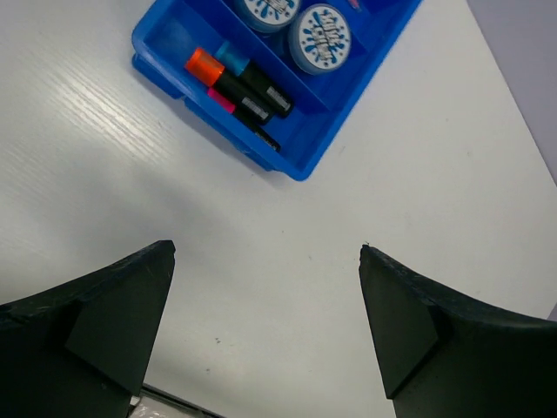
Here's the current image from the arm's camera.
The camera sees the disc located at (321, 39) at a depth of 0.339 m.
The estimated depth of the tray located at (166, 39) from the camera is 0.337 m.
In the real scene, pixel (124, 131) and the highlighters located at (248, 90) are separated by 0.136 m, point to point.
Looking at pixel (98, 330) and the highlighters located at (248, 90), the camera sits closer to pixel (98, 330).
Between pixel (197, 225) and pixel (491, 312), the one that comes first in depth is pixel (491, 312).
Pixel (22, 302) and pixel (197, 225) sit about 0.315 m from each other.
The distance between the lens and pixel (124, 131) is 0.343 m.
